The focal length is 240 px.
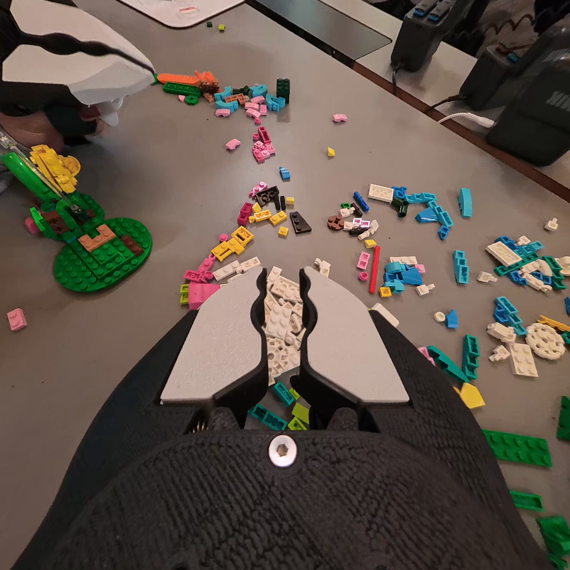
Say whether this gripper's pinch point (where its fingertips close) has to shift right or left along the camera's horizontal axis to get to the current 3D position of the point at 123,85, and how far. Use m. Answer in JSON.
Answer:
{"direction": "left", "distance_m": 0.117}

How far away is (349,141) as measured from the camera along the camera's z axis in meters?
0.283

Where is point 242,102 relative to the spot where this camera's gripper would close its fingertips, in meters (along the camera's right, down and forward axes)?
(-0.053, -0.218, 0.151)

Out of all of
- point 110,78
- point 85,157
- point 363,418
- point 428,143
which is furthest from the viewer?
point 428,143

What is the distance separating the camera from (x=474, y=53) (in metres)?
1.409

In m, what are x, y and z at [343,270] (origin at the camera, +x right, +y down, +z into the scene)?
(0.052, -0.013, 0.215)

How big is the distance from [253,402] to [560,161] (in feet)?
1.413

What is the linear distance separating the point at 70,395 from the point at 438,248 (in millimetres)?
321

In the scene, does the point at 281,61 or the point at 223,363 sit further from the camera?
the point at 281,61

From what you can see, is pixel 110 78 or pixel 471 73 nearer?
pixel 110 78

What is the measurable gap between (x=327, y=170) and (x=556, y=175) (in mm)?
260

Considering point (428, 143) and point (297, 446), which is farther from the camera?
point (428, 143)

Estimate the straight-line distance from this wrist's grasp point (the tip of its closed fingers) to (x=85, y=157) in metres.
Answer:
0.274

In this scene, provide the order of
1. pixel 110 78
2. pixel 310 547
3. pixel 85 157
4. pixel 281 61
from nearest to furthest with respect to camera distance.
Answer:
1. pixel 310 547
2. pixel 110 78
3. pixel 85 157
4. pixel 281 61

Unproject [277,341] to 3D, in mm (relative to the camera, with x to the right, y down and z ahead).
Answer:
(-6, 42, 179)

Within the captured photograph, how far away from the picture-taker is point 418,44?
317 mm

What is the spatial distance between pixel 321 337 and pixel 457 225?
236 mm

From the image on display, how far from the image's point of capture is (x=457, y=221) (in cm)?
24.1

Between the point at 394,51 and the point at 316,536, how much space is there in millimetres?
501

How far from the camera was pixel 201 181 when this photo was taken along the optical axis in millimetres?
250

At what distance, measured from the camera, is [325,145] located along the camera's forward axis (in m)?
0.278

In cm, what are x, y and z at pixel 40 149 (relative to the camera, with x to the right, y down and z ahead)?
(-18.2, -10.1, 17.8)

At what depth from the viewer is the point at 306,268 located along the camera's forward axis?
123 mm

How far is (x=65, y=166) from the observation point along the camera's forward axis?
0.210 m

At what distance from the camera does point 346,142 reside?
0.282 metres

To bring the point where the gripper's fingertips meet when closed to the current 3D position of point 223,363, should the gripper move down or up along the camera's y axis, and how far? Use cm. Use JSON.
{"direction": "down", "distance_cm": 3.2}

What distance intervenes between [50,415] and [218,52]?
0.470 metres
